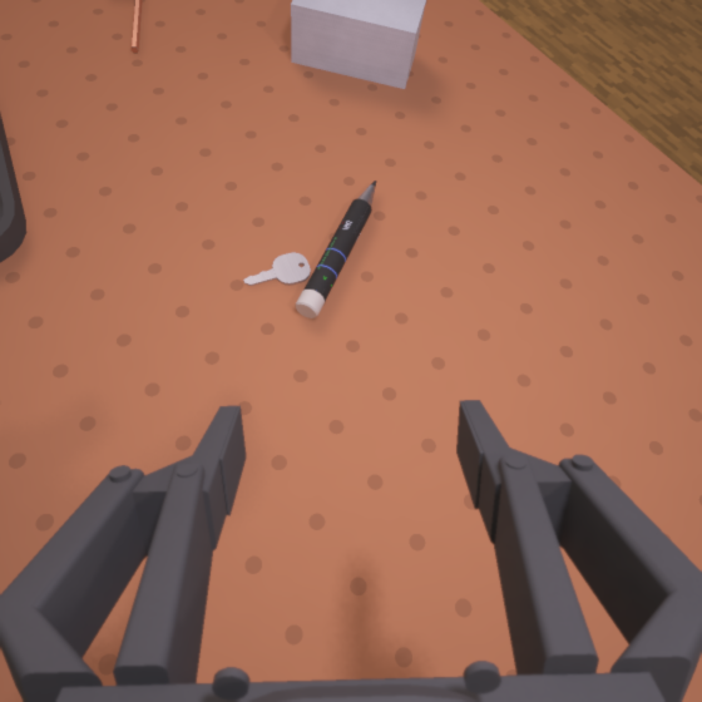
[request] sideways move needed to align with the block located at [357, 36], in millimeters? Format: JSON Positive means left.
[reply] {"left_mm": -10}
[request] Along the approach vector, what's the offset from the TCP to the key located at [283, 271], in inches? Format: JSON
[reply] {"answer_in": 8.6}
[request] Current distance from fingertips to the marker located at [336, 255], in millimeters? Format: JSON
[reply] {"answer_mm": 218}
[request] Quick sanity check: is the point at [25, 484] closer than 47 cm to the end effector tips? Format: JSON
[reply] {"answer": true}
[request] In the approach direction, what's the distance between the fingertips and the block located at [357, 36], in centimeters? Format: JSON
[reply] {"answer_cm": 36.2}
